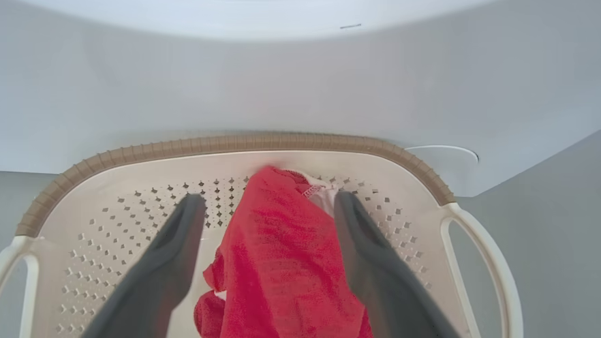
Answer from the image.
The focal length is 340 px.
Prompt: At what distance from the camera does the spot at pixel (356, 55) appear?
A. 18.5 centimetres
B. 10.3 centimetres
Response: A.

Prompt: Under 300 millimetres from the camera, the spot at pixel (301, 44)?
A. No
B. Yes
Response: B.

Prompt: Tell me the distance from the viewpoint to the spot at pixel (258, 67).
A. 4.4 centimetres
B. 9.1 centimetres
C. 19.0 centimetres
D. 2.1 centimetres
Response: C.

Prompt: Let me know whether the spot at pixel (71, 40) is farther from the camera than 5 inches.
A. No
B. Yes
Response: B.

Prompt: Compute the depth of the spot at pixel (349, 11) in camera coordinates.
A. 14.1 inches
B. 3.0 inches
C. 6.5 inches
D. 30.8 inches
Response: C.

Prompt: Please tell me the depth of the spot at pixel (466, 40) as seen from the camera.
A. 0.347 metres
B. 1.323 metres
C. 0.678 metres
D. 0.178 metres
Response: D.

